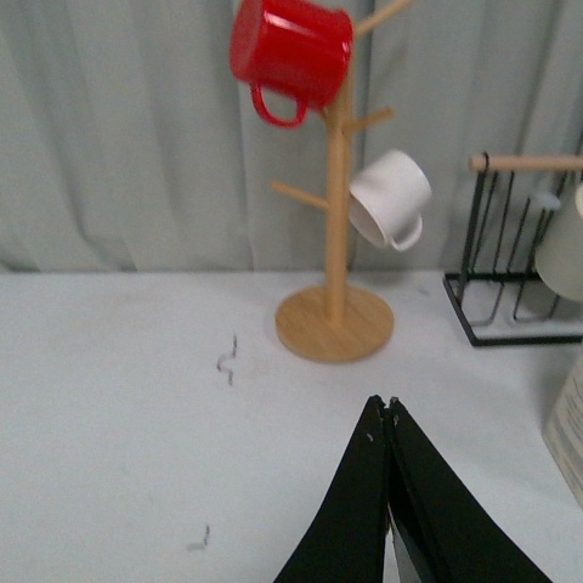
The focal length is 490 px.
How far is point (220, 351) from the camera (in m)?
0.479
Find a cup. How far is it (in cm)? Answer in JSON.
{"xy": [391, 191], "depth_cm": 43.3}
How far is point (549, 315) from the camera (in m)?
0.515
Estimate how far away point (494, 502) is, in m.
0.350
